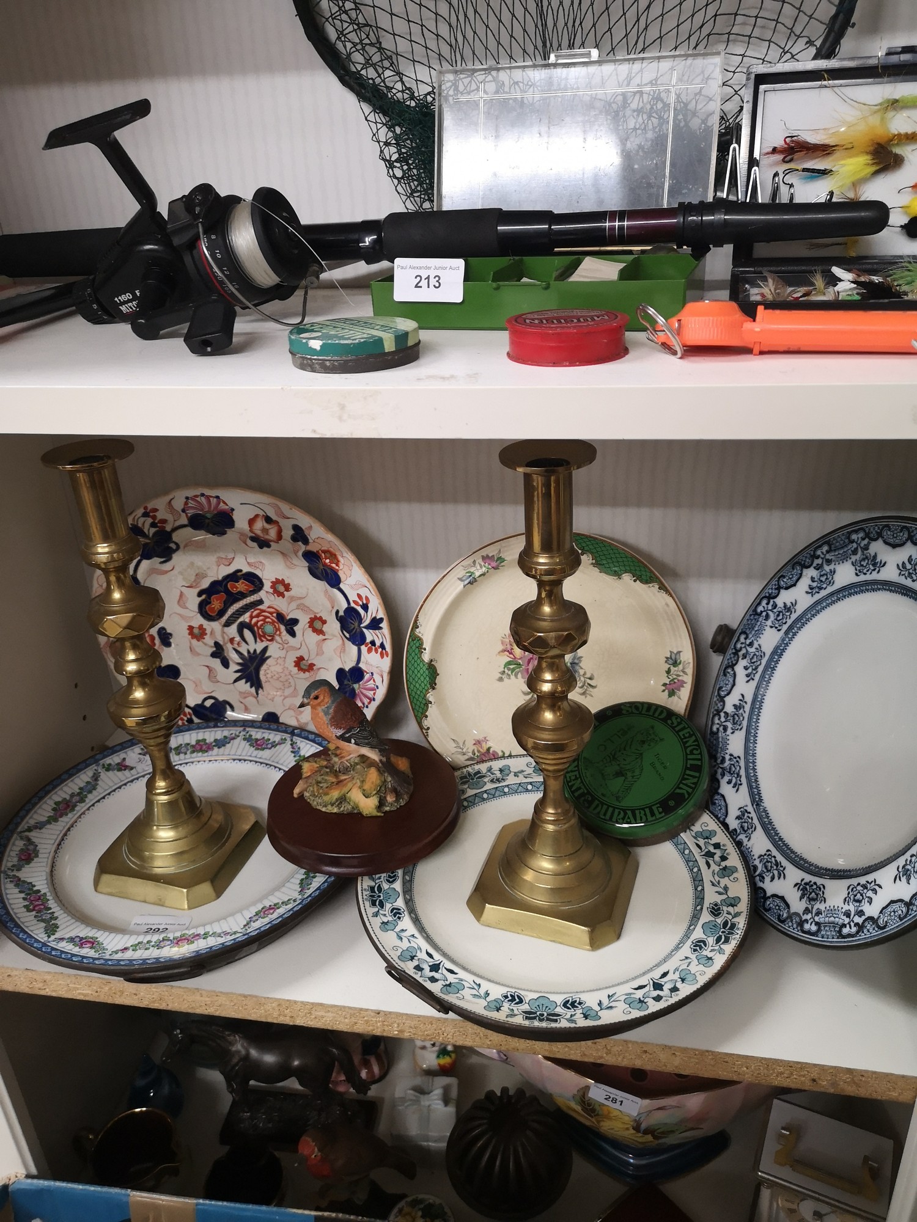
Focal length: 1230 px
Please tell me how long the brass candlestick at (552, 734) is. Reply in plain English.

Looks like 31.8 centimeters.

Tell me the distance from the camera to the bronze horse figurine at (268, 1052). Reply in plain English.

Close to 96.1 centimeters.

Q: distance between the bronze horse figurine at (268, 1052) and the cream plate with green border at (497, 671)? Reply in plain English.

roughly 34.8 centimeters

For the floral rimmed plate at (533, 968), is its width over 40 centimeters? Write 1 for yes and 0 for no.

0

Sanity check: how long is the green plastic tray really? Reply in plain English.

Roughly 18.5 centimeters at its longest.

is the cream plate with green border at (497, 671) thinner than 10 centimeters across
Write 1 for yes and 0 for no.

0

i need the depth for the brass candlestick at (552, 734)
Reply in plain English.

It's 77.6 centimeters away.

